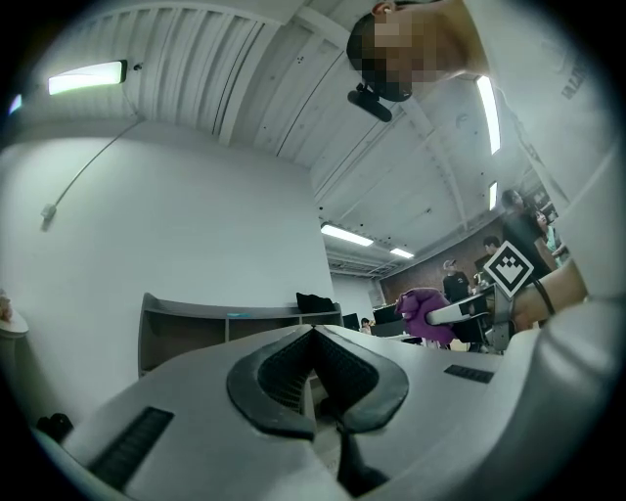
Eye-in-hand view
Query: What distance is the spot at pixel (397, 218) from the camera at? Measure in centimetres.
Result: Around 284.6 centimetres
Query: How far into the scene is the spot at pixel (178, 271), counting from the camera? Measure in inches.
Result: Around 21.3 inches
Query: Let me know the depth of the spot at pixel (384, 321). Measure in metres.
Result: Around 2.522 metres
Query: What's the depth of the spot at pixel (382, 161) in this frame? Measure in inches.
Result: Around 67.4 inches
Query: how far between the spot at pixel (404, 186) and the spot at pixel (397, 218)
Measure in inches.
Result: Around 34.9 inches
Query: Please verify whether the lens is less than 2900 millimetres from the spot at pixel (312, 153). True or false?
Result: True
